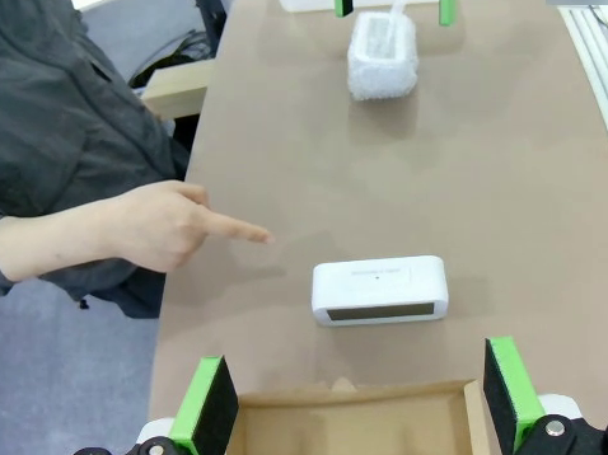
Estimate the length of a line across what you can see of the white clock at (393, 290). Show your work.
Actual span ~ 13.2 cm
Edge pixels: (312, 295), (447, 287)
Span in pixels = sqrt((447 - 312)**2 + (295 - 287)**2) = 135 px
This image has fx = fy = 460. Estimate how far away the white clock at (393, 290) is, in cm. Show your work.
Distance from the camera = focal length * actual span / span in pixels = 460 * 13.2 / 135 = 45.0 cm
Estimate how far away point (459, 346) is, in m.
0.480
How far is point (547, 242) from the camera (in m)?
0.519
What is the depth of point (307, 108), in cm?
65.0
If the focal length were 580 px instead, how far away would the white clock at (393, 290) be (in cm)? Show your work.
Distance from the camera = focal length * actual span / span in pixels = 580 * 13.2 / 135 = 56.7 cm
